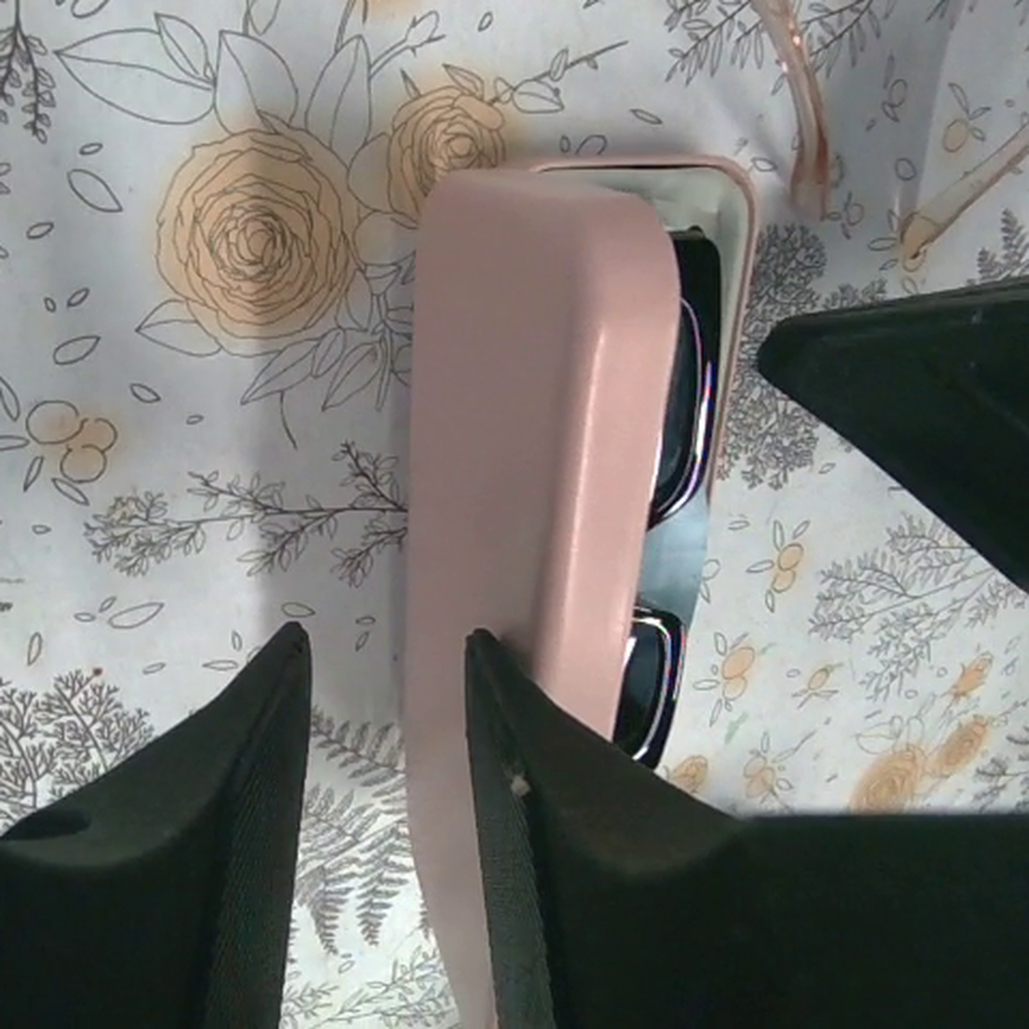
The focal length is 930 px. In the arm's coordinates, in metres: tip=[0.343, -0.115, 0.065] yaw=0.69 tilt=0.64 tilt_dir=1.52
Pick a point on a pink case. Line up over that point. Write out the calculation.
Pink case: at (547, 262)
Where the gripper would land: (271, 512)
Gap right in the image: about 0.019 m
Gap up in the image: about 0.059 m
Image right, in the arm's axes = (cos(yaw), sin(yaw)) = (cos(0.69), sin(0.69)) = (0.771, 0.637)
Image up, in the arm's axes = (-sin(yaw), cos(yaw)) = (-0.637, 0.771)
Move = gap right * image right + gap up * image up = 0.019 * (0.771, 0.637) + 0.059 * (-0.637, 0.771) = (-0.023, 0.058) m
Target = tip + move = (0.343, -0.115) + (-0.023, 0.058) = (0.320, -0.057) m
Length of the move = sqrt((-0.023)^2 + 0.058^2) = 0.062 m
Lined up before the move (within 0.02 m)? 0.062 >= 0.02, so no
